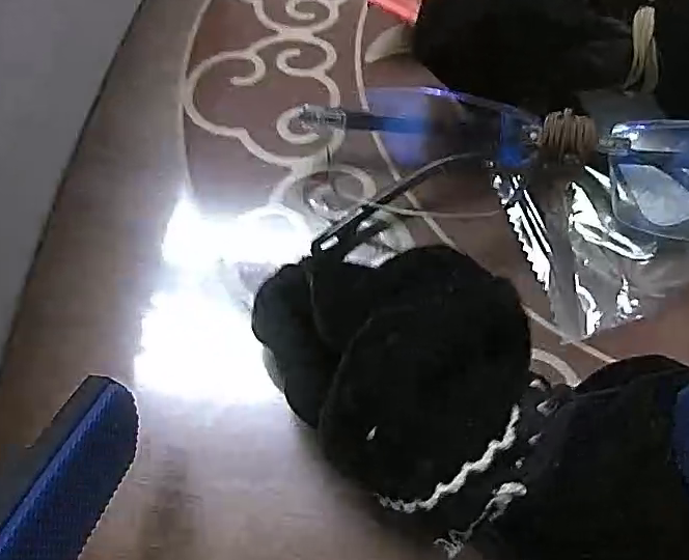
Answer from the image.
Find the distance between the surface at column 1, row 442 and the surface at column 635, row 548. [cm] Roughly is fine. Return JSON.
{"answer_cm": 14}
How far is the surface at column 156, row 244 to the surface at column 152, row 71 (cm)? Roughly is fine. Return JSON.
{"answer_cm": 6}
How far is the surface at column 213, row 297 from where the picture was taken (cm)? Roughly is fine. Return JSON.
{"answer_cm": 16}
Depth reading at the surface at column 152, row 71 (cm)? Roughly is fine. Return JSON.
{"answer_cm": 19}
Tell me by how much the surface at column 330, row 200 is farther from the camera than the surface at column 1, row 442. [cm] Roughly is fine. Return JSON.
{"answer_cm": 3}
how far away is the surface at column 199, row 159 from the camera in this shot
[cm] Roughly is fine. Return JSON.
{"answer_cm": 18}
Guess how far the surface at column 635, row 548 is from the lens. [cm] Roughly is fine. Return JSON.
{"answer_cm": 11}
